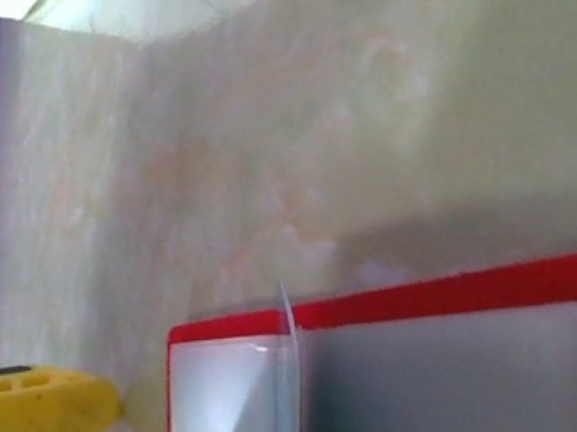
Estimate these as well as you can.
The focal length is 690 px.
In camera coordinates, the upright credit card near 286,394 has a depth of 13 cm.
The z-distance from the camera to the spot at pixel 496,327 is 9 cm.
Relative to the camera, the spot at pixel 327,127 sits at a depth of 15 cm.
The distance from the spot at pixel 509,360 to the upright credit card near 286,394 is 6 cm.
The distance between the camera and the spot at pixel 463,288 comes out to 11 cm.
